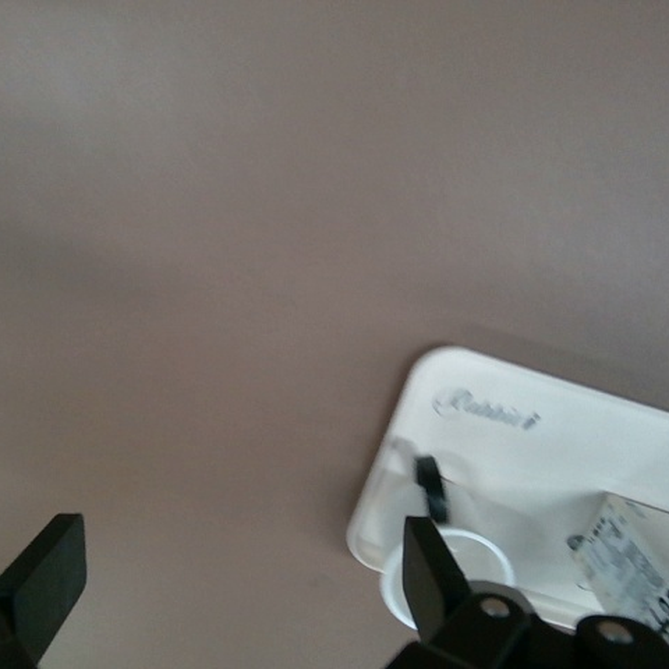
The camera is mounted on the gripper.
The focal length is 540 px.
How far forward of the tool tip is the Pascal whole-milk carton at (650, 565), along the tool axis in centimetres? Round it. Digits only. 22
pointing at the Pascal whole-milk carton: required horizontal and vertical move
Give it in centimetres. Round it. 28 right; 12 down
